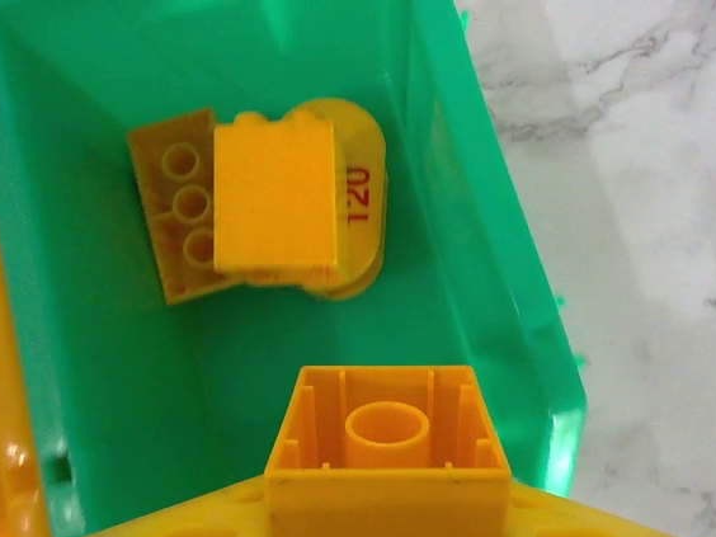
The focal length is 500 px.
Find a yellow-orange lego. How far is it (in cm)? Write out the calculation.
Pixel: (173, 151)
Edges: (169, 119), (208, 293)
Apparent size = √((208 - 169)² + (293 - 119)²) = 178 px
Real size ≈ 6.4 cm
Distance from the camera = focal length × real size / apparent size = 500 × 6.4 / 178 = 18.0 cm
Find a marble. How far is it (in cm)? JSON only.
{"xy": [641, 113], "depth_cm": 19.5}
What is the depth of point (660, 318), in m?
0.187
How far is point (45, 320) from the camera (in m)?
0.114
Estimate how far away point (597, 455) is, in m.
0.183
